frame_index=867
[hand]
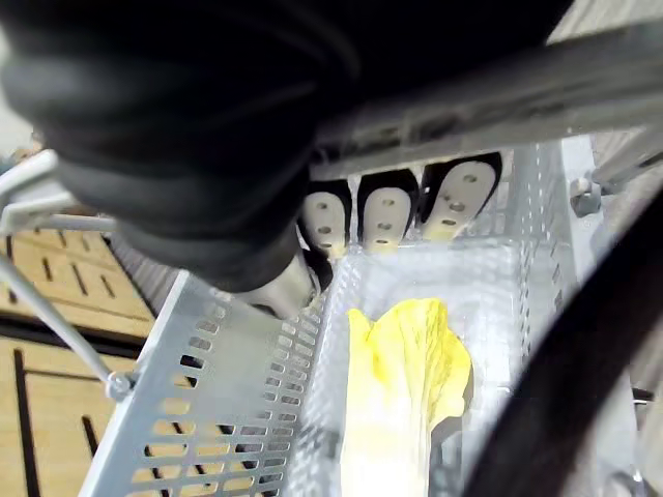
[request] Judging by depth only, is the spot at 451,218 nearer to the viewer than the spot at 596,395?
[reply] Yep
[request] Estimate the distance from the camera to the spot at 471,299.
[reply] Depth: 30.9 cm.
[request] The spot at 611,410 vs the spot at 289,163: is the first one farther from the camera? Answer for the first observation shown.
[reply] Yep
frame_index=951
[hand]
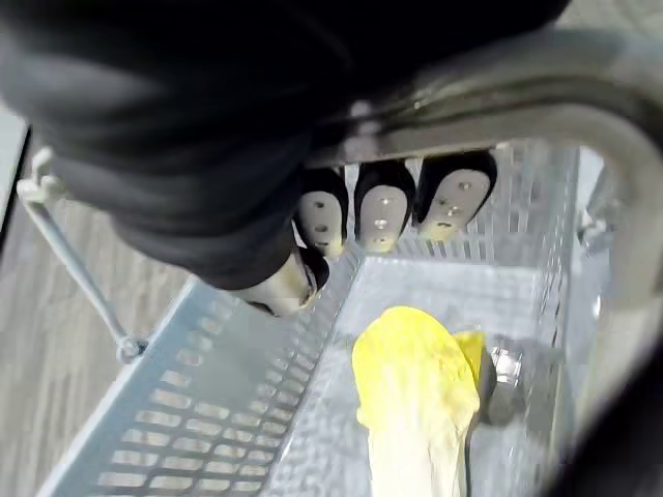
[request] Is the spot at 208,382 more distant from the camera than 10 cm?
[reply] Yep
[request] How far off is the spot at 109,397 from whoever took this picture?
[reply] The depth is 19.6 cm.
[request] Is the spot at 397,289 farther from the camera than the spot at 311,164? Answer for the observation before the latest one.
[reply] Yep
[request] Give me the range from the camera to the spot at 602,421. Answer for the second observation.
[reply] About 15.2 cm from the camera.
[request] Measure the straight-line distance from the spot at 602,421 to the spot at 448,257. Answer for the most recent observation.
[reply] Roughly 20.9 cm in a straight line.
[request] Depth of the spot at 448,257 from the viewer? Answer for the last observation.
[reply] Somewhere near 34.3 cm.
